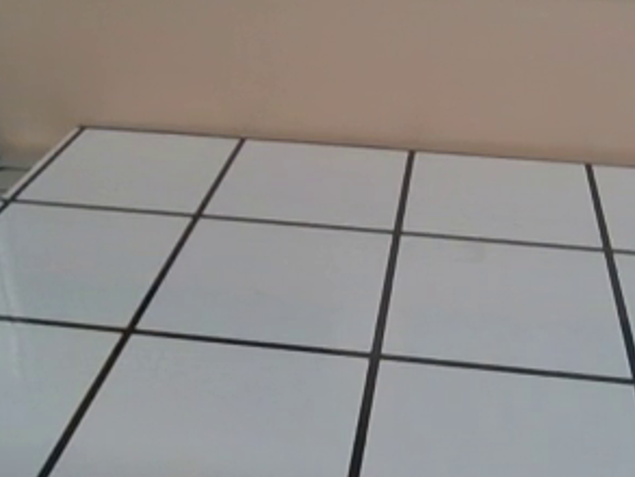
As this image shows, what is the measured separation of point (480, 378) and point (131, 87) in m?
0.297

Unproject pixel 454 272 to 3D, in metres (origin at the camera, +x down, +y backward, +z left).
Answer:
(0.015, -0.386, -0.062)

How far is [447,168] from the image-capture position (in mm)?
482

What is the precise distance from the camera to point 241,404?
305 millimetres

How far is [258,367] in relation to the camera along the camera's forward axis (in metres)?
0.325

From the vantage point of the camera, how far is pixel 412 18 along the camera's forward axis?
0.472m

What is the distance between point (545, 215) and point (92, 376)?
23.7cm

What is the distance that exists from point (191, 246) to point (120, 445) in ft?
0.446

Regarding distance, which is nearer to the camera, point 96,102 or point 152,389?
point 152,389

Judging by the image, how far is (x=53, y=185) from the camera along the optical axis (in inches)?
18.14

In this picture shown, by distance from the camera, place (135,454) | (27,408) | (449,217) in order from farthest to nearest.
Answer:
(449,217), (27,408), (135,454)

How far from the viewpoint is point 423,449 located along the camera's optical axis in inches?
11.21

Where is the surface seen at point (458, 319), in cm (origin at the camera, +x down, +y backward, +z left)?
(3.4, -35.3, -5.8)

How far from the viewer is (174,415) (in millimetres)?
301

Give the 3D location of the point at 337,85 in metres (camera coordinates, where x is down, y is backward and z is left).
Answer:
(-0.086, -0.496, -0.011)

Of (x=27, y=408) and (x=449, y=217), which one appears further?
(x=449, y=217)

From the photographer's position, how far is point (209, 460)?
28.1 cm

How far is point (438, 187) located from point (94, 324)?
0.657 feet

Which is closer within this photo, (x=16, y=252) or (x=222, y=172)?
(x=16, y=252)

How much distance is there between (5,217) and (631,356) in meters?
0.300

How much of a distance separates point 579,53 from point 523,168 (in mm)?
67

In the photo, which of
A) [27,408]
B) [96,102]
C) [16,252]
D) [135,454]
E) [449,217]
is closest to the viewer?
[135,454]

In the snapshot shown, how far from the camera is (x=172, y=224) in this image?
1.394ft
